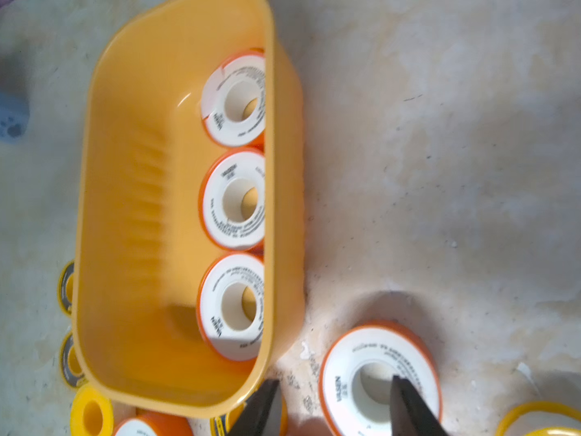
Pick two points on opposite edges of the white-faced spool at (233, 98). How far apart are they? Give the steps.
Actual size ≈ 6.8 cm
Edges: (233, 56), (233, 146)
Size in the image = 146 - 56 = 90 px
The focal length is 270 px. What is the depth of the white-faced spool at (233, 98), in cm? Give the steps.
Distance from the camera = focal length · actual size / size in the image = 270 · 6.8 / 90 = 20.4 cm
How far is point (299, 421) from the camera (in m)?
0.198
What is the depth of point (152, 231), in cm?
24.0
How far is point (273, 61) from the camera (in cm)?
15.5
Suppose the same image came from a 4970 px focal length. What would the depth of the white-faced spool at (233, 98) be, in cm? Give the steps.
Distance from the camera = focal length · actual size / size in the image = 4970 · 6.8 / 90 = 375.5 cm
